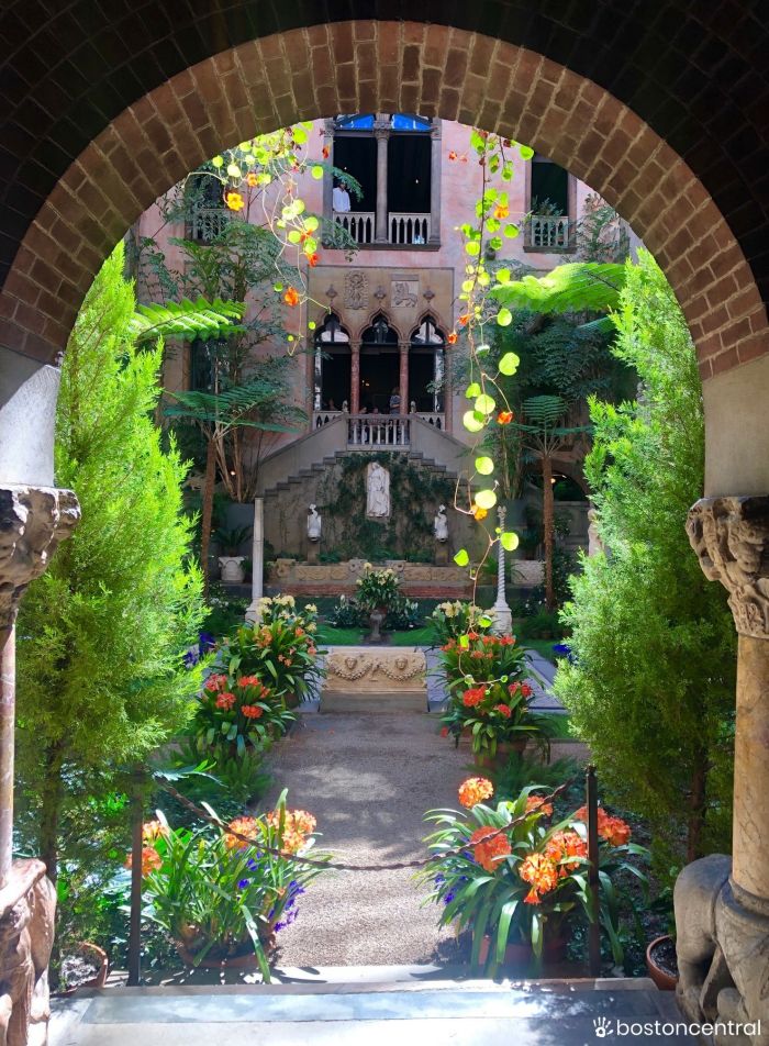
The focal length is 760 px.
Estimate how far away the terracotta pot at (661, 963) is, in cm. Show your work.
Edges: (658, 936), (664, 990)
True span ≈ 21.9 cm
Span in the image = √((664 - 658)² + (990 - 936)²) = 54 px
Depth = focal length × true span / span in the image = 760 × 21.9 / 54 = 308.2 cm
